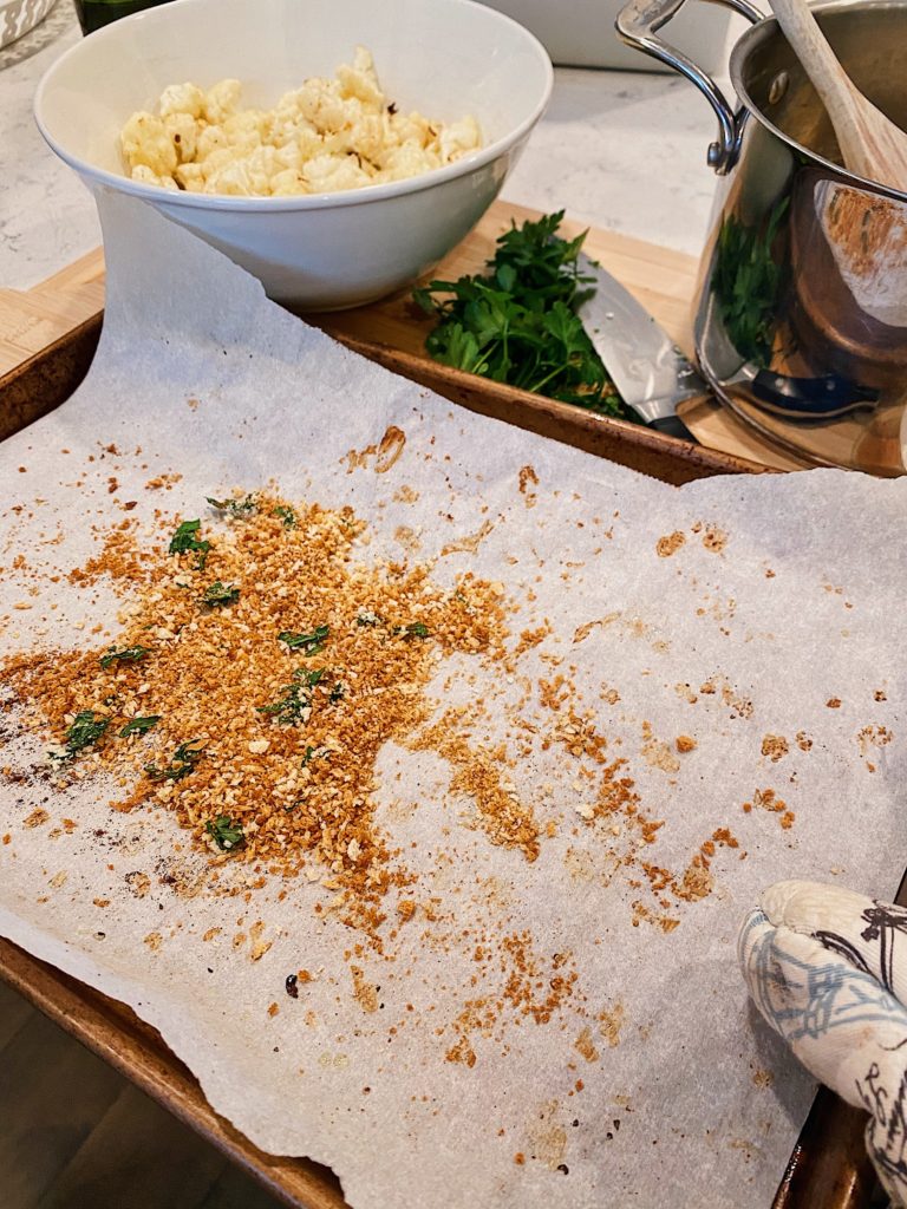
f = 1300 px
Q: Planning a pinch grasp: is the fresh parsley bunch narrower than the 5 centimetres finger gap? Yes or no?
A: No.
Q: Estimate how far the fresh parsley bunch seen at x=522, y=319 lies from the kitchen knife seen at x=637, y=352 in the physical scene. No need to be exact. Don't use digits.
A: Five centimetres.
